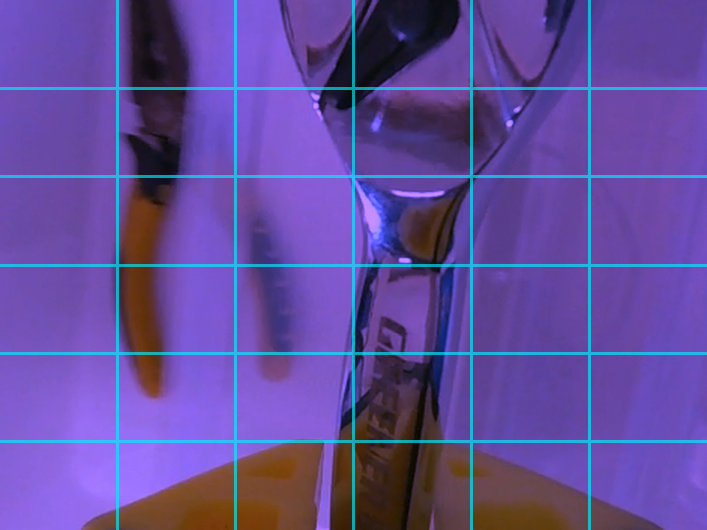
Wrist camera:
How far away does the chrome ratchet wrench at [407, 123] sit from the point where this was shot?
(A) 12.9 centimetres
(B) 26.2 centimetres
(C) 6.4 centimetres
(C)
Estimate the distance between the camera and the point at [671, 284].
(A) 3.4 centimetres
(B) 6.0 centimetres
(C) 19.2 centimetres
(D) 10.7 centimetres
(C)
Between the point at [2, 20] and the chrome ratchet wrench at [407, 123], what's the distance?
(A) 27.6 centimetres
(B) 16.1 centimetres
(B)
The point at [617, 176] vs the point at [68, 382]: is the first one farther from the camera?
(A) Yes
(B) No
(B)
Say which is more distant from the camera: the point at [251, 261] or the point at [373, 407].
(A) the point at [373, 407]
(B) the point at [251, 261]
(B)
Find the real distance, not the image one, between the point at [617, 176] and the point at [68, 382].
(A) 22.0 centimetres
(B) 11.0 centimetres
(A)
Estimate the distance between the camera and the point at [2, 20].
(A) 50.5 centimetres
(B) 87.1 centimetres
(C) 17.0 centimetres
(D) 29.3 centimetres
(C)
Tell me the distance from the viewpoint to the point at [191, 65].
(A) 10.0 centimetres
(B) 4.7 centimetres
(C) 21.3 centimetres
(C)
